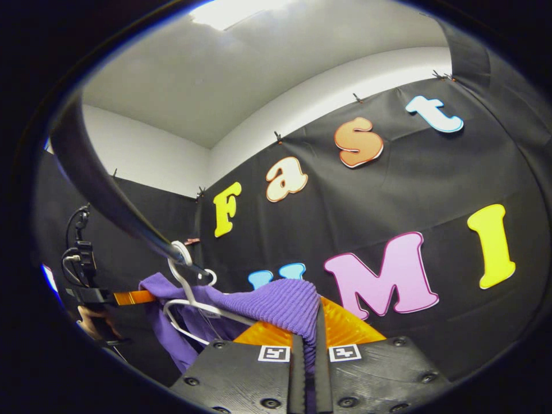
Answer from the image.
does the surface at (314, 245) exceed 100 cm in distance from the camera
(yes/no)
No

Can you tell how far the surface at (215, 216) is from the camera?
108.9 cm

Calculate the distance from the surface at (248, 84) to the surface at (426, 211).
207.9 cm

Which object lies further away from the lens, the surface at (353, 214) or the surface at (426, 211)?
The surface at (353, 214)

Give me the difference in range between the surface at (248, 84) and the surface at (432, 153), the first being farther.
115.8 cm

So how far is the surface at (432, 153) from the surface at (280, 259)?
71.3 cm

what's the real distance the surface at (314, 245) to the surface at (215, 216)
70.2 cm

How far does the camera sit from the surface at (280, 259)?
69.2 cm

